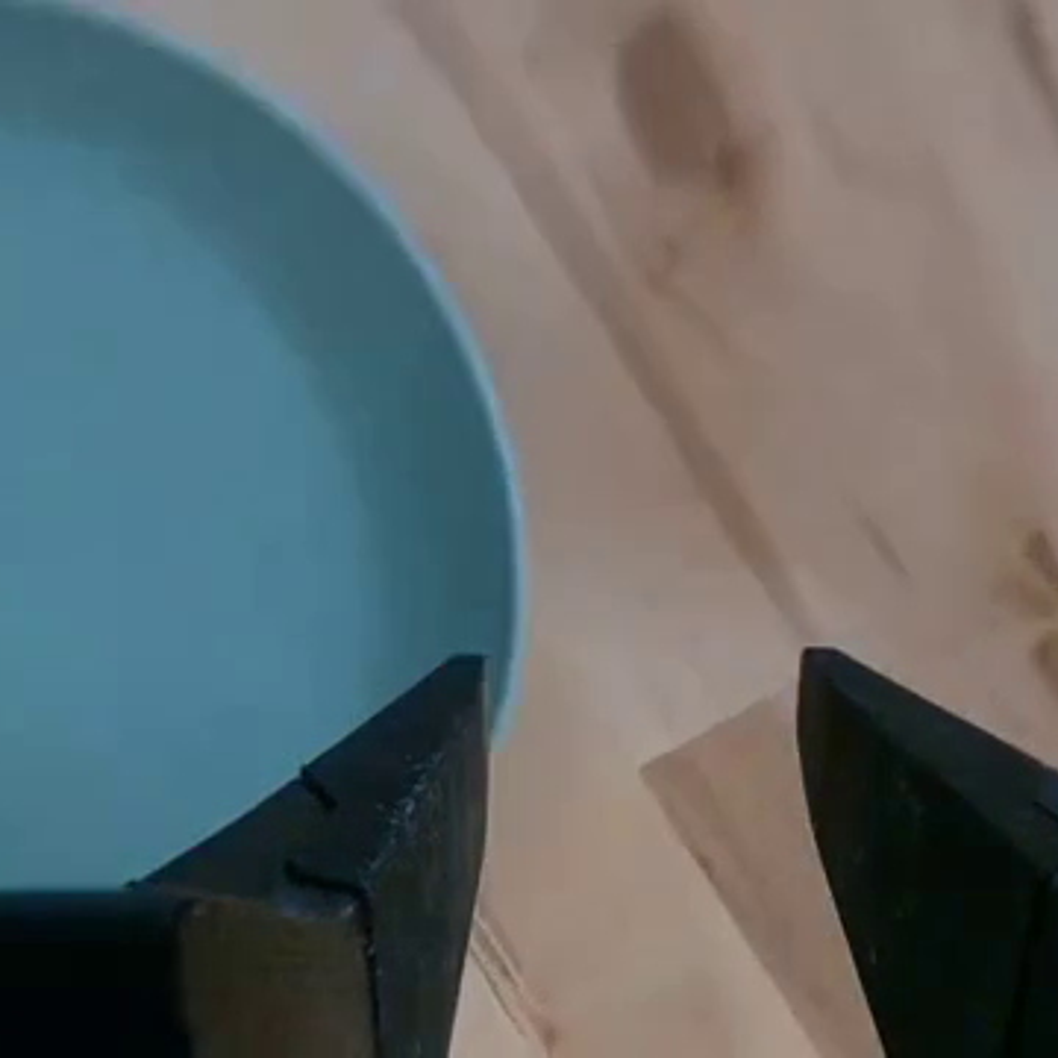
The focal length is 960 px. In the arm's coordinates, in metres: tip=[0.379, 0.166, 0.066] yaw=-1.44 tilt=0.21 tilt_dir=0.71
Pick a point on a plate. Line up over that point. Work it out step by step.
Plate: pixel (60, 512)
Spot straight below the gripper: (660, 560)
Gap right in the picture ≈ -0.113 m
Gap up in the picture ≈ 0.007 m
Picture right, in the arm's axes = (cos(yaw), sin(yaw)) = (cos(-1.44), sin(-1.44)) = (0.130, -0.991)
Picture up, in the arm's axes = (-sin(yaw), cos(yaw)) = (0.991, 0.130)
Move = gap right × picture right + gap up × picture up = -0.113 × (0.130, -0.991) + 0.007 × (0.991, 0.130) = (-0.008, 0.113) m
Target = tip + move = (0.379, 0.166) + (-0.008, 0.113) = (0.371, 0.279) m
Distance to move = √((-0.008)² + 0.113²) = 0.113 m
Lined up before moving (within 0.02 m)? 0.113 ≥ 0.02, so no
